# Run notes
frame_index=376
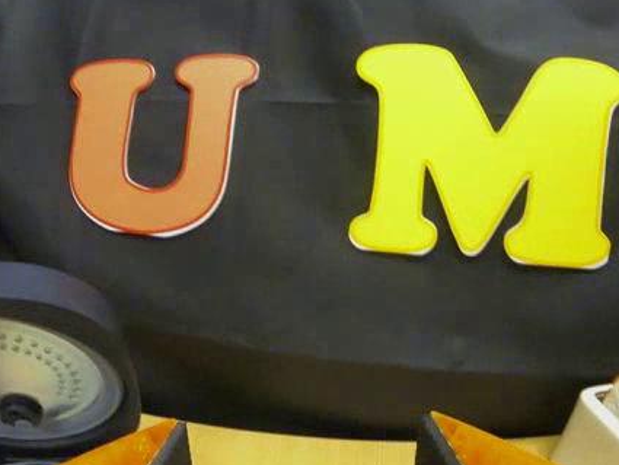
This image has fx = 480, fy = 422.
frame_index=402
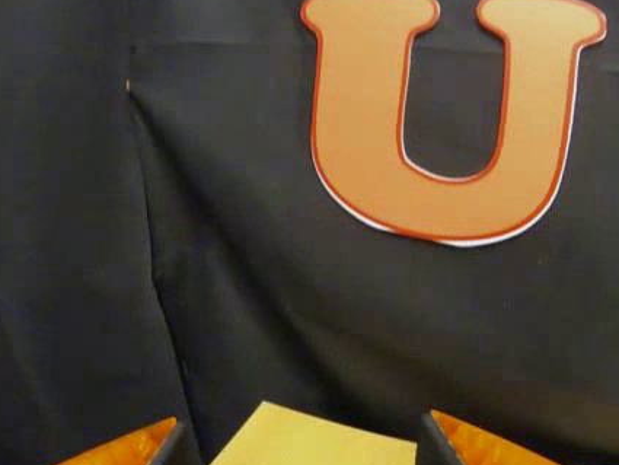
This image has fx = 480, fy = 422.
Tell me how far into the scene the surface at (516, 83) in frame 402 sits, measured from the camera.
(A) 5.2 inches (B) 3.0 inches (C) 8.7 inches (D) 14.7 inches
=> D
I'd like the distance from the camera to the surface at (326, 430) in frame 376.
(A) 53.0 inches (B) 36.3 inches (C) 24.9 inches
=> C
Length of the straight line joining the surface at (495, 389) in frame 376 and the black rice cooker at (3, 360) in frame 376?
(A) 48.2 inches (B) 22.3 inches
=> B
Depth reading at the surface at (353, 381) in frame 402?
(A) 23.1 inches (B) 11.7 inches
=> A
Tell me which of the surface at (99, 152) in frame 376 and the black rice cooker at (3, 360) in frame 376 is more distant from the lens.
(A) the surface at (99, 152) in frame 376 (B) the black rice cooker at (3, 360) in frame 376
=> A
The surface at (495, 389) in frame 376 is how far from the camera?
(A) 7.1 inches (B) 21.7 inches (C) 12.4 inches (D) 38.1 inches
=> B
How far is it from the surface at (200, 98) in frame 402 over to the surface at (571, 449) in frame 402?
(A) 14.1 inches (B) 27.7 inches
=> B
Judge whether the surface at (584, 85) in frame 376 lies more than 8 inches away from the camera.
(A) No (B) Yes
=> B
